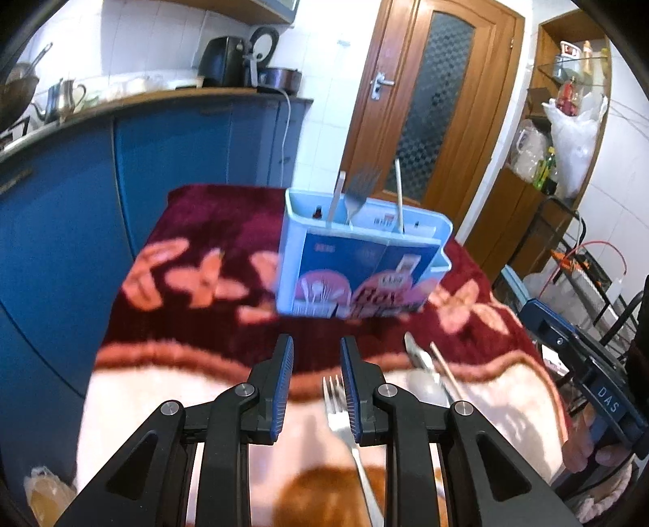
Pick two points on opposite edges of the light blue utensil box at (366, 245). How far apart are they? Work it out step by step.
Real size ≈ 12.7 cm
Edge pixels: (359, 317), (371, 199)
Size in the image = √((371 - 359)² + (317 - 199)²) = 119 px
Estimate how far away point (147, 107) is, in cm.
36.9
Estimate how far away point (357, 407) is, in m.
0.072
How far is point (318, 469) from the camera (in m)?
0.147
